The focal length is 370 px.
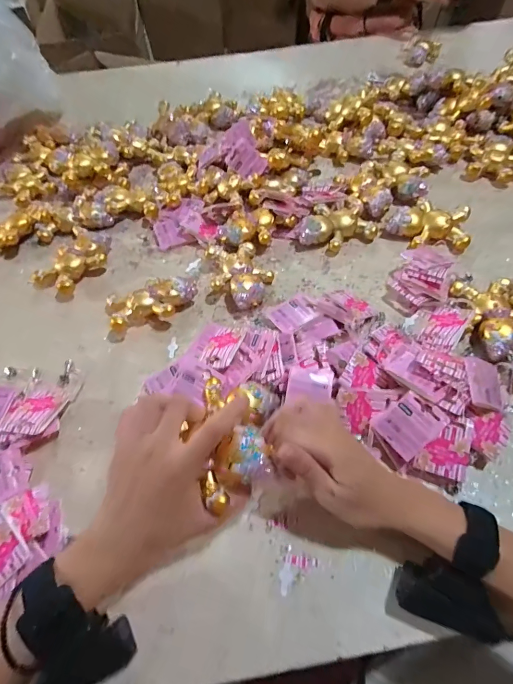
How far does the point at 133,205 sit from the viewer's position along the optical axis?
1.871 ft

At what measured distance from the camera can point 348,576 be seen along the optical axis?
1.047ft

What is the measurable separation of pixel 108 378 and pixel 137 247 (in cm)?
21.9

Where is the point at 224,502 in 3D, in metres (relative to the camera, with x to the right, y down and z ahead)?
(-0.025, 0.124, 0.287)

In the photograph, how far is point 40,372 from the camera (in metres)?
0.437

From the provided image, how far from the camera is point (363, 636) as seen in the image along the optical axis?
29.6 cm

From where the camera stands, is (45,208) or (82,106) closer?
(45,208)

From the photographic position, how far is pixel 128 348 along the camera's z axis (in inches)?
17.83

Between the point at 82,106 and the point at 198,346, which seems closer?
the point at 198,346

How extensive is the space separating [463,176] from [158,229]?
1.654 ft

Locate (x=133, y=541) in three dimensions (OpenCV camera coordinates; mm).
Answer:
(-93, 151, 281)

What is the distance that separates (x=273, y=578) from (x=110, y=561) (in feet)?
0.450

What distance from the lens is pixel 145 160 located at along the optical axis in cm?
67.3

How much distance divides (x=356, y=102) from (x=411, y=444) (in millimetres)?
584

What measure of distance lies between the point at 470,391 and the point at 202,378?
0.266 meters

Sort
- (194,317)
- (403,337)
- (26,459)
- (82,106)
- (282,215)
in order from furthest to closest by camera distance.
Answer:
(82,106) > (282,215) > (194,317) > (403,337) > (26,459)

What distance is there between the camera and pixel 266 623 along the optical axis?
0.303 meters

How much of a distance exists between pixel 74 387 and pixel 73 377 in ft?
0.046

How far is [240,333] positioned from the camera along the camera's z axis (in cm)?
42.9

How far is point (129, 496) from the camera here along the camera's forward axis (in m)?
0.286

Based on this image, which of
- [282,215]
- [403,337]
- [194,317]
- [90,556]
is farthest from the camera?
[282,215]

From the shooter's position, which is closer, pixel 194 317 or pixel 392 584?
pixel 392 584

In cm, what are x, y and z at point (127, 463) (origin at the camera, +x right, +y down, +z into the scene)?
(-10.1, 9.5, 29.0)
